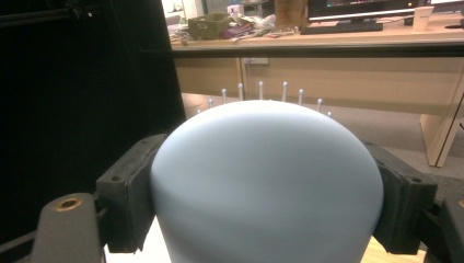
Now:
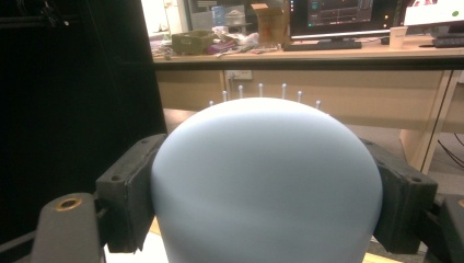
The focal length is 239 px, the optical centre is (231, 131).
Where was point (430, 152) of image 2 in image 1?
[450, 138]
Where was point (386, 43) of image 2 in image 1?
[410, 24]
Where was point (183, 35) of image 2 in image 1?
[199, 19]
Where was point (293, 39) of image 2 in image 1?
[311, 21]
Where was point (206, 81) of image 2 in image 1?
[222, 66]
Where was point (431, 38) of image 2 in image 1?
[460, 17]
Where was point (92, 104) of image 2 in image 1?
[115, 91]
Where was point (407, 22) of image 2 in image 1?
[434, 1]
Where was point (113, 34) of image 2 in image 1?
[132, 23]
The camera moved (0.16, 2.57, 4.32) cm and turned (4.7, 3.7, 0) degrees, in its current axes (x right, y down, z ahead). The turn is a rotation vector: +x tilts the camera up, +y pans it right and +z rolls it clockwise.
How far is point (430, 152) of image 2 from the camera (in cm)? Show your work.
Match in image 1: (450, 138)
Lens distortion: small
With the camera's turn undone = (450, 138) rotated by (-4.7, -3.7, 0) degrees = (424, 157)
Parallax in x = 424 - 430 = -6 px, too small to triangulate
Depth ≈ 129.7 cm
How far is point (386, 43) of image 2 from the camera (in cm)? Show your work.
Match in image 1: (410, 24)
Lens distortion: small
With the camera's turn undone = (410, 24) rotated by (-4.7, -3.7, 0) degrees = (382, 51)
Parallax in y = 51 - 43 = 8 px, too small to triangulate
Depth ≈ 133.5 cm
